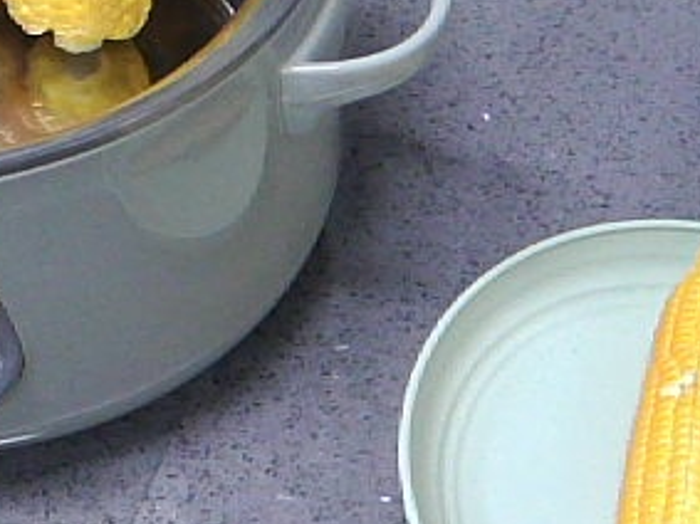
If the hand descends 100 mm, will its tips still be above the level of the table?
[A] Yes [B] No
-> [A] Yes
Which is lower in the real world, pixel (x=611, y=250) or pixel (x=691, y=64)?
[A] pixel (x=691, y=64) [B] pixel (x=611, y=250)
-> [A] pixel (x=691, y=64)
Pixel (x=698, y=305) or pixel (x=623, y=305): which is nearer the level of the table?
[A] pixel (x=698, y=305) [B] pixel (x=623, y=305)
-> [B] pixel (x=623, y=305)
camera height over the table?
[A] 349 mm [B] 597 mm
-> [A] 349 mm
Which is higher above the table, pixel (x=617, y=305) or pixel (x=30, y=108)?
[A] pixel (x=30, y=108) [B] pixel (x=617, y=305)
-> [A] pixel (x=30, y=108)
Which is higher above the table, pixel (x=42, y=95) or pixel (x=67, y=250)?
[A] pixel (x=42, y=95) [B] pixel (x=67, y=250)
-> [B] pixel (x=67, y=250)
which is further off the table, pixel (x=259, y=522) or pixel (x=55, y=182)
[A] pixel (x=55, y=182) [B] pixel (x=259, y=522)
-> [A] pixel (x=55, y=182)
